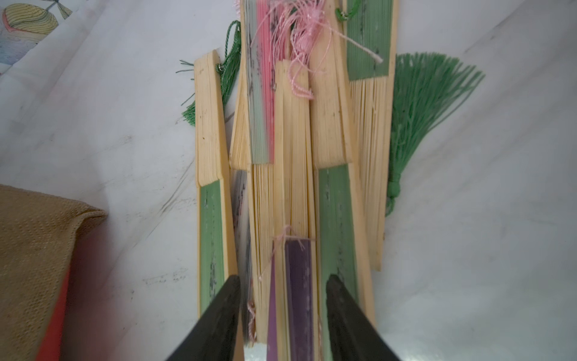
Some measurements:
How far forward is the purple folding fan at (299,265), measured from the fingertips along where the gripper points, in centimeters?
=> Approx. 1.3 centimeters.
